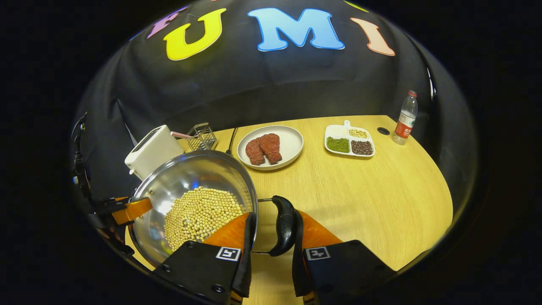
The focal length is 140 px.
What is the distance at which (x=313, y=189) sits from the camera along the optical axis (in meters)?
0.294

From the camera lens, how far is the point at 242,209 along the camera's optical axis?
18.2cm

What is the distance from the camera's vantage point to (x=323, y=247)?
0.205 ft

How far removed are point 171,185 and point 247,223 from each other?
0.214m

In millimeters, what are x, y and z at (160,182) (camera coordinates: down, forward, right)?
(62, 203, -228)

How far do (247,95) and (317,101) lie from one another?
0.961 ft

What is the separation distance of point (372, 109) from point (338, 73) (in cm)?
26.4

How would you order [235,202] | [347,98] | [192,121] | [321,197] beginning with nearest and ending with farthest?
[235,202] < [321,197] < [347,98] < [192,121]

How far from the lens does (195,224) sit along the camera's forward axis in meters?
0.169

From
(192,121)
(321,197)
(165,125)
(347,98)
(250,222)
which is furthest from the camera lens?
(192,121)

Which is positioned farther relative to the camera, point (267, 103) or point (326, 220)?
point (267, 103)

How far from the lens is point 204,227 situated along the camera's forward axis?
0.543 ft

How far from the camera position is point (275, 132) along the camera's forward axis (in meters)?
0.476

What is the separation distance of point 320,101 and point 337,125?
150 mm

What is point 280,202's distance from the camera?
5.27 inches

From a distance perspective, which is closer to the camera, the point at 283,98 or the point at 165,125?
the point at 165,125

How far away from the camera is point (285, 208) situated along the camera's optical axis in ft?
0.404

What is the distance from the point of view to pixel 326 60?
0.374 m

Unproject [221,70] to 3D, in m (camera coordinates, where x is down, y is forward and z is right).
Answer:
(-0.385, 0.415, -0.200)

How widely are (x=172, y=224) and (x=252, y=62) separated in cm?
60.0

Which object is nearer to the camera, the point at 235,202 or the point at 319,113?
the point at 235,202

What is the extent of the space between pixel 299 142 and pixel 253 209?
321 millimetres

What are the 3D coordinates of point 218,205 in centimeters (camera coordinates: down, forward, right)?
(9.2, 19.9, -8.7)
